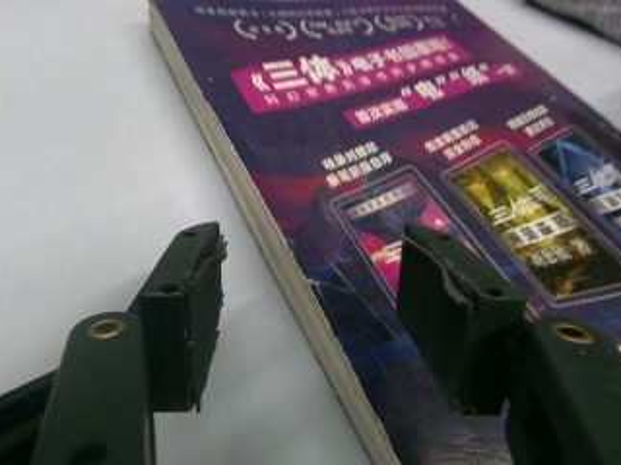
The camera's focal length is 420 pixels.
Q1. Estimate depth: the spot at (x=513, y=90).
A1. approximately 0.211 m

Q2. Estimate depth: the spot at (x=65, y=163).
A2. approximately 0.133 m

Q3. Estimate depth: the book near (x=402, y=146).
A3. approximately 0.165 m

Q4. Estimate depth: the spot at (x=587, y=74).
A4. approximately 0.260 m

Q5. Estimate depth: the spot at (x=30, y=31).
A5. approximately 0.169 m

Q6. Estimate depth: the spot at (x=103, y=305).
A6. approximately 0.109 m

